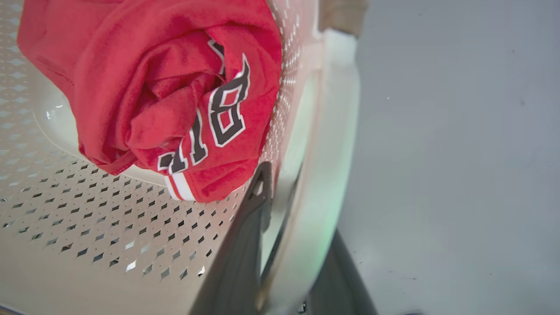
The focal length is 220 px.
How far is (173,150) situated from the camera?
159mm
